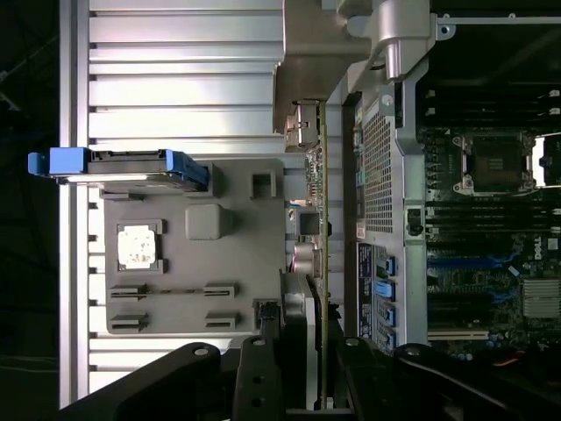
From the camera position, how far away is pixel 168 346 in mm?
421

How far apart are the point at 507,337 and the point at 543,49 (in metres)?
0.310

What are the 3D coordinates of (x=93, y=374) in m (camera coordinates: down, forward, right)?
(0.198, 0.423, -0.231)

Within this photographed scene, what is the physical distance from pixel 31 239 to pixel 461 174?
1.461m

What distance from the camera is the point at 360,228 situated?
388 mm

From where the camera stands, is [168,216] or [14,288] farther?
[14,288]

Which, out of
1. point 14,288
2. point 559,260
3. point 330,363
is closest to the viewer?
point 330,363

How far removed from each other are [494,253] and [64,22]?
1.966ft

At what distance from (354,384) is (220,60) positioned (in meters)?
0.424

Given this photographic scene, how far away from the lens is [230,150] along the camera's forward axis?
0.425m

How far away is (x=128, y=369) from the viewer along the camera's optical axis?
1.386ft

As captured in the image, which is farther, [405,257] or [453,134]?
[453,134]

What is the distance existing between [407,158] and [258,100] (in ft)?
0.760

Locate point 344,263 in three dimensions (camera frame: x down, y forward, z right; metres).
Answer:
(0.057, 0.407, 0.076)

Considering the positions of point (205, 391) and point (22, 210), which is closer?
point (205, 391)

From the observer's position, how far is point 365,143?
36.4 centimetres

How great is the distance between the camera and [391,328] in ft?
0.933

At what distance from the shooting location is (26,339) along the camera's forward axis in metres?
1.291

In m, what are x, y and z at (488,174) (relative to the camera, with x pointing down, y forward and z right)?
(-0.047, 0.403, 0.246)

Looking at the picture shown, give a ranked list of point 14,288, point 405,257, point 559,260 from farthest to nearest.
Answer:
point 14,288 → point 559,260 → point 405,257

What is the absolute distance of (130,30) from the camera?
428mm

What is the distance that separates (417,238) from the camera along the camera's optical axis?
25.4cm

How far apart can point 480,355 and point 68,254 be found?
507mm
